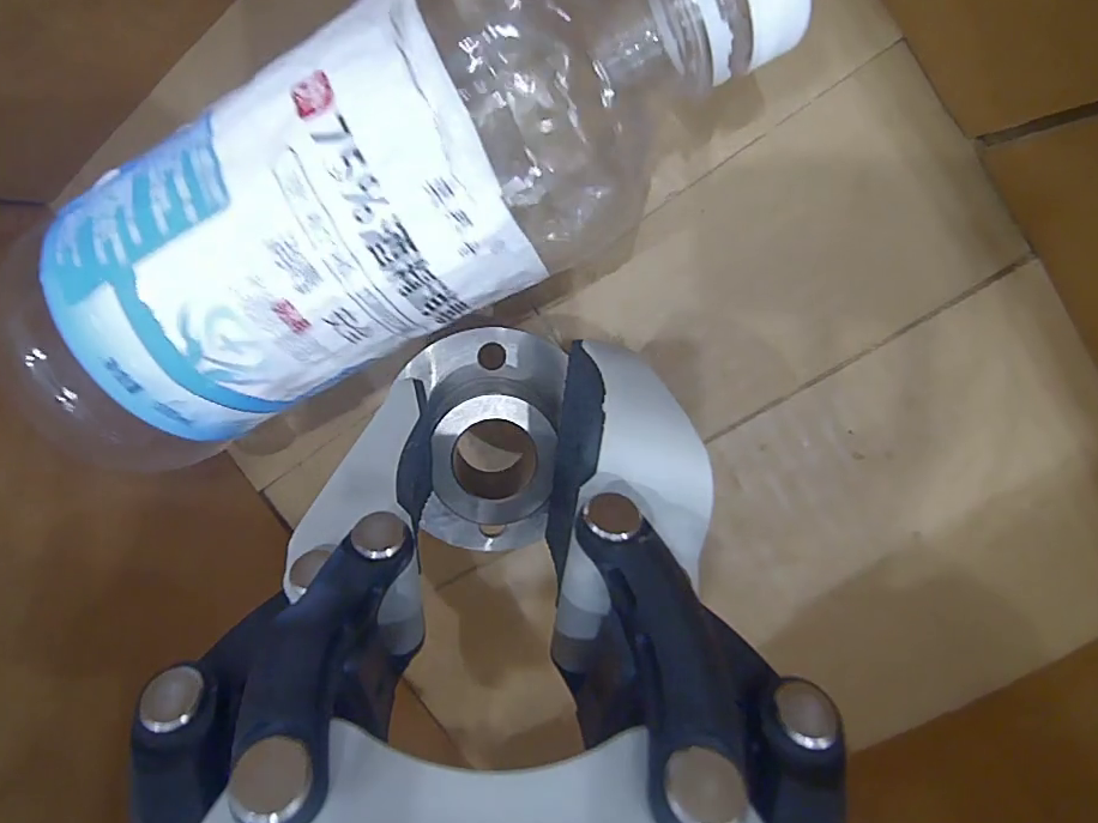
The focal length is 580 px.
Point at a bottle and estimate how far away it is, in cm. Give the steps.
Location: (457, 139)
Edges: (324, 27), (485, 304)
Span in the image = sqrt((485 - 324)^2 + (304 - 27)^2) = 320 px
Actual span: about 5.3 cm
Distance from the camera = focal length * actual span / span in the image = 580 * 5.3 / 320 = 9.6 cm
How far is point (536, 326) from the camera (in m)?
0.157
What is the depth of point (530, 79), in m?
0.094
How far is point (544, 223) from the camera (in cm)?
9.8
